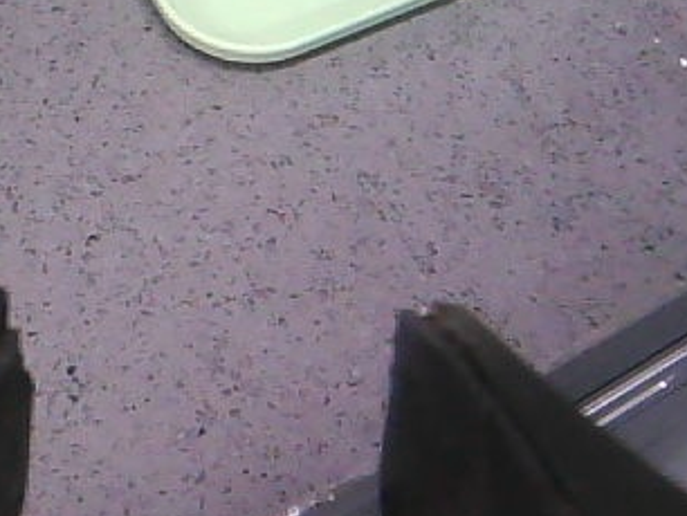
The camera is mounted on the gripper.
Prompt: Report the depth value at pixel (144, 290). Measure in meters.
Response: 0.323 m

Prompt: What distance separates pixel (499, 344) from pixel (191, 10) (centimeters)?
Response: 28.4 cm

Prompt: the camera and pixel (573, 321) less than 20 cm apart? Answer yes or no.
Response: No

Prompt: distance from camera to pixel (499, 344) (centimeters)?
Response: 10.9 cm

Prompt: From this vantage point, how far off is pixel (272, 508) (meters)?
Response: 0.300 m

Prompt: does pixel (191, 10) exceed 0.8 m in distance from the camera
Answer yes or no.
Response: No

